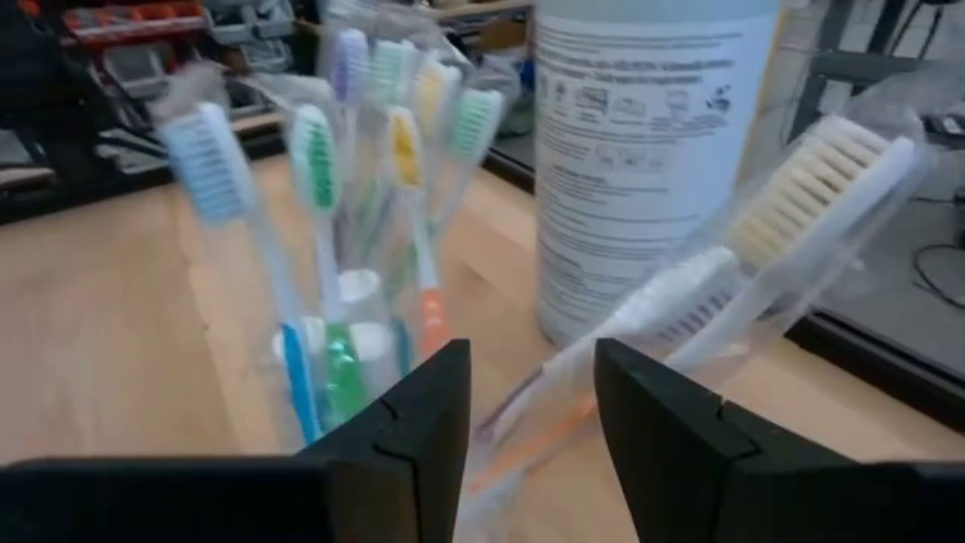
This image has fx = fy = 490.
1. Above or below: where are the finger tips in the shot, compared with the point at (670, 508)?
above
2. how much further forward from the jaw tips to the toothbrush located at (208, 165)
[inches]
1.4
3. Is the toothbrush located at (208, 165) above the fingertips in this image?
yes
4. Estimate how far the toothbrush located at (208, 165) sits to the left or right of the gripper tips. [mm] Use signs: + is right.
-84
